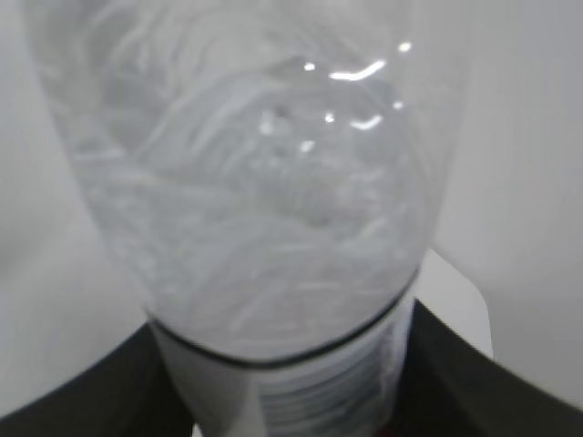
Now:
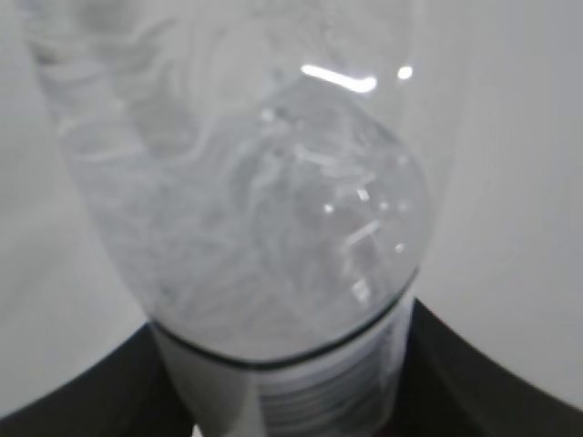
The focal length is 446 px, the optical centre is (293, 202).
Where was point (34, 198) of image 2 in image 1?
[123, 300]
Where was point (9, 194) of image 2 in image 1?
[101, 305]
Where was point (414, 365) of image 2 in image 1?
on the gripper
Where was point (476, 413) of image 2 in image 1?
on the gripper
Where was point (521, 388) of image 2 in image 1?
on the gripper
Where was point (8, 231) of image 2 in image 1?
[111, 337]
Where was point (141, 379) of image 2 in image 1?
on the gripper
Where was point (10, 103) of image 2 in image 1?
[77, 229]
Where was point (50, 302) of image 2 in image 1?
hidden
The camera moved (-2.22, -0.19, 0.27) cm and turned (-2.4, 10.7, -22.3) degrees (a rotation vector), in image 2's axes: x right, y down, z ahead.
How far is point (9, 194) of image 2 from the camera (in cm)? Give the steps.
Match in image 1: (101, 305)
Lens distortion: small
With the camera's turn undone = (101, 305) rotated by (2.4, -10.7, 22.3) degrees = (-29, 190)
Parallax in x = -29 - 9 = -38 px
Pixels from centre = -29 - 293 = -322 px
Depth = (focal length * move right - pixels from centre * move ahead) / parallax = (446 * (-2.22) - (-322) * 0.27) / (-38) = (-990.12 - (-86.94)) / (-38) = -903.18 / (-38) = 23.8 cm
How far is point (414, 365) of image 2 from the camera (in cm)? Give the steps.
Match in image 1: it moves with the camera, so can't triangulate
Depth by eye ≈ 8.5 cm
